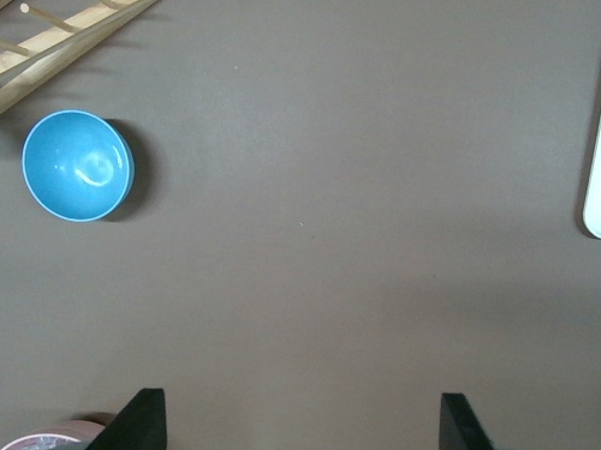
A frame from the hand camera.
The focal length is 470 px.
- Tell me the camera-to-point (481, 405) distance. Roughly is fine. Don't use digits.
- six hundred twenty-six millimetres
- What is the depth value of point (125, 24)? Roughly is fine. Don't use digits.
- six hundred eighteen millimetres
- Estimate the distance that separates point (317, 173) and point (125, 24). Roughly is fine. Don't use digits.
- three hundred ten millimetres
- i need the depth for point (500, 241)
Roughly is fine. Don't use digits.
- six hundred millimetres
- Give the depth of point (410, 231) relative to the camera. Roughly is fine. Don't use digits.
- six hundred eleven millimetres
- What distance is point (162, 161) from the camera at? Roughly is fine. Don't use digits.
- six hundred thirty-three millimetres
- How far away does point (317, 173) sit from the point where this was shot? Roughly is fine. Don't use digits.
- six hundred fifteen millimetres
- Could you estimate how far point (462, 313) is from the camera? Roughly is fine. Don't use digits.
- six hundred fifteen millimetres
